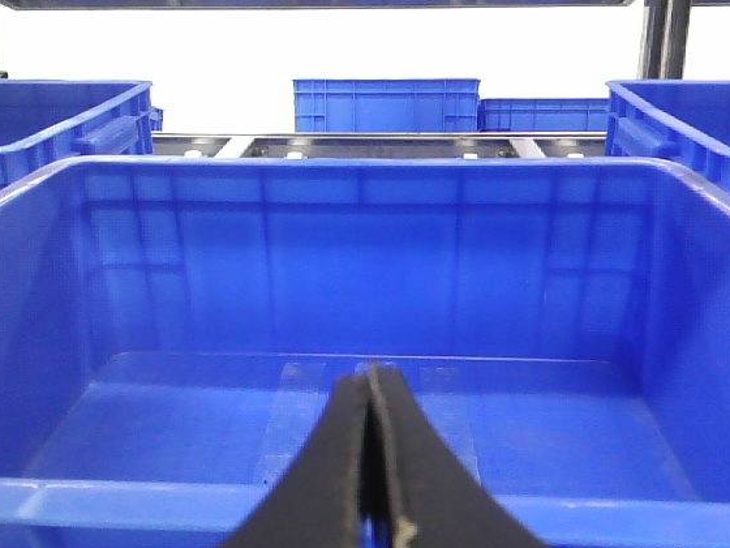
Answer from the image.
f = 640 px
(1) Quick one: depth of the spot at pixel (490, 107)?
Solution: 72.3 in
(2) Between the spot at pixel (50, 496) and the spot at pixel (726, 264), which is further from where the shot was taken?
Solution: the spot at pixel (726, 264)
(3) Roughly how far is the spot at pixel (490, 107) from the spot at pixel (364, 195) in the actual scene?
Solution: 58.8 in
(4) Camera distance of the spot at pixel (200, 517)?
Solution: 6.6 in
